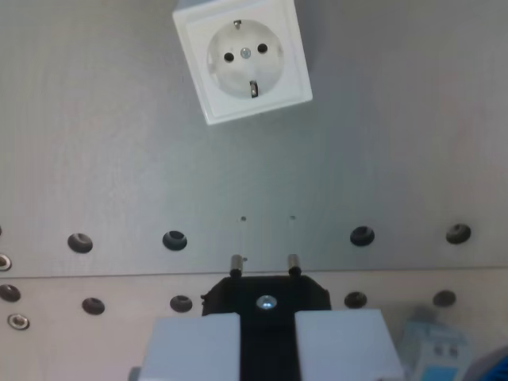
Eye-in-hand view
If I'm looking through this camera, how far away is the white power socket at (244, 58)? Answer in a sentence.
Along the camera's viewing axis, the white power socket at (244, 58) is 10.5 inches out.
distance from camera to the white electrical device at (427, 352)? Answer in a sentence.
Relative to the camera, the white electrical device at (427, 352) sits at a depth of 14.3 inches.
